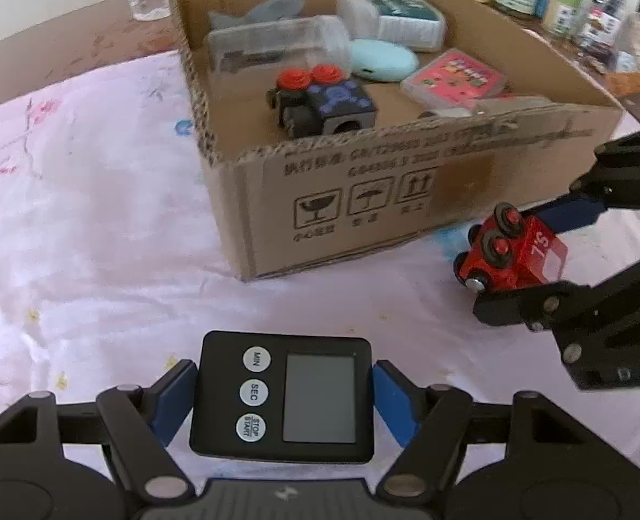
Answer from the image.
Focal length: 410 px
lens-to-point (276, 395) distance ... 14 centimetres
lens-to-point (564, 395) distance ... 17 centimetres
lens-to-point (141, 466) distance ... 6 centimetres
lens-to-point (59, 293) distance ... 17 centimetres
lens-to-point (289, 101) distance ... 21 centimetres
lens-to-point (316, 280) distance ... 19 centimetres
